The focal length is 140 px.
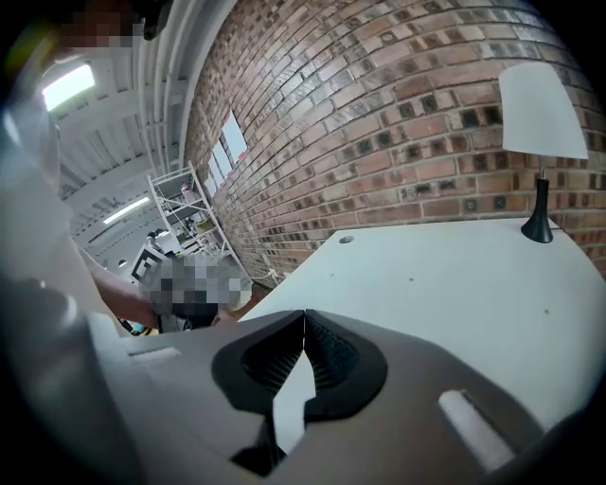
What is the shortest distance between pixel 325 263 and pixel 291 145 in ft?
1.741

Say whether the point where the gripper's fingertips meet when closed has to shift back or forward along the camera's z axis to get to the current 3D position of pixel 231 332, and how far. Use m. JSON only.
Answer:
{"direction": "back", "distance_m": 0.045}

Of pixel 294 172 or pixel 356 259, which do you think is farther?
pixel 294 172

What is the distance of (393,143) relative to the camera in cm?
34.1

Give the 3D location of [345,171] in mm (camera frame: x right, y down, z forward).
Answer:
(150, -258, 490)

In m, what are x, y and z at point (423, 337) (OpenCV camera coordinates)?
(0.166, 0.135, 0.142)

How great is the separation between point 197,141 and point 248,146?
43.54 inches

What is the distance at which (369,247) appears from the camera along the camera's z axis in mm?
411

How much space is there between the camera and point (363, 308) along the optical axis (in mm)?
239

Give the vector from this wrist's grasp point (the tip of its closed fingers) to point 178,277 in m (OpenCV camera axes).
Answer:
(-0.203, 0.007, 0.083)

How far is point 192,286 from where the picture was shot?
0.194 metres

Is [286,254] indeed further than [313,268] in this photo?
Yes

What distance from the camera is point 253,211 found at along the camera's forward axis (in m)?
1.067

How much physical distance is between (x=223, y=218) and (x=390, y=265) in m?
1.813

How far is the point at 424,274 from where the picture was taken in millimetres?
236

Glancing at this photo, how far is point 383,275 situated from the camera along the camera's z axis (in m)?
0.291

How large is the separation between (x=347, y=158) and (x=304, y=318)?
0.527 meters

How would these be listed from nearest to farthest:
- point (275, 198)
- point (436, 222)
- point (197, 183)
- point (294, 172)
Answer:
point (436, 222) < point (294, 172) < point (275, 198) < point (197, 183)

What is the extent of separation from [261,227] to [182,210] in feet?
4.742

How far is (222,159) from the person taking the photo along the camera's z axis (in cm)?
99.3

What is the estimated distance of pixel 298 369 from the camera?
17.6 centimetres

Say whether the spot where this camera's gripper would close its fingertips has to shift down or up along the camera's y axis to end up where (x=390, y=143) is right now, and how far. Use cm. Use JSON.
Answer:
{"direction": "up", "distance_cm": 35.0}

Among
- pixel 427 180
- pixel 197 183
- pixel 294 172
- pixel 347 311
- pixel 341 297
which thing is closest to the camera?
pixel 347 311

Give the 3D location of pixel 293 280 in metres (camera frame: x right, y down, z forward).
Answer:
(-0.035, 0.118, 0.416)

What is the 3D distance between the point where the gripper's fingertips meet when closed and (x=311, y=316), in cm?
2.0

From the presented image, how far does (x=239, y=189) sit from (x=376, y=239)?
3.442 ft

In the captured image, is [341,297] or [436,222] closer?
[341,297]
